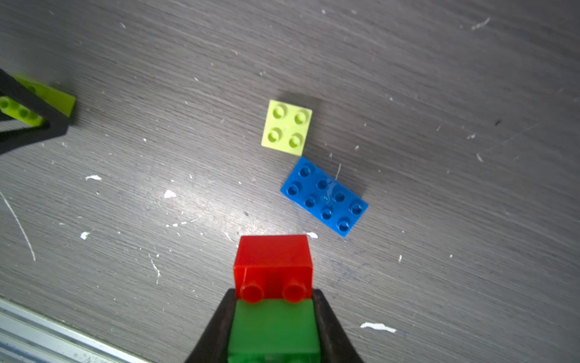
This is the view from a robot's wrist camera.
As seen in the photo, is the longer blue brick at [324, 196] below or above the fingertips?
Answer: above
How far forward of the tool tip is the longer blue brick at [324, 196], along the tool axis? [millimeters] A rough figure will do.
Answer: 74 millimetres
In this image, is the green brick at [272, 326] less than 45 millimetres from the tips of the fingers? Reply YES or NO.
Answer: YES
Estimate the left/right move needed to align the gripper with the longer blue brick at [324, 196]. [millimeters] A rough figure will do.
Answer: right 33 millimetres
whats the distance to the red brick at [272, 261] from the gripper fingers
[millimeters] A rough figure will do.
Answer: 28 millimetres
